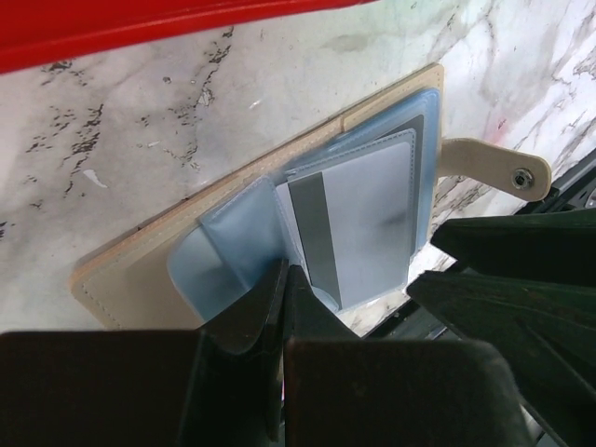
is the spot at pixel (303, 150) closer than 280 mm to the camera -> yep
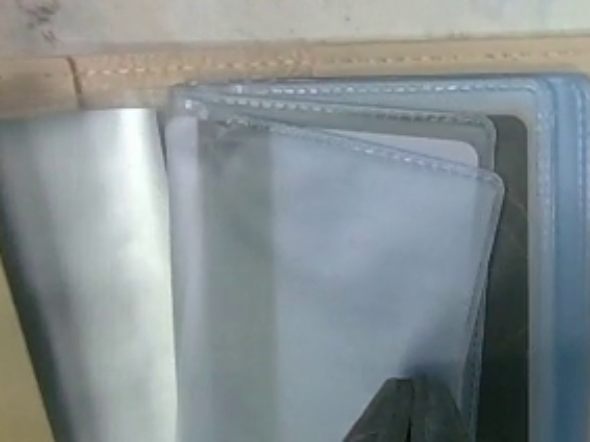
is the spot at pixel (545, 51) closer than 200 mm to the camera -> yep
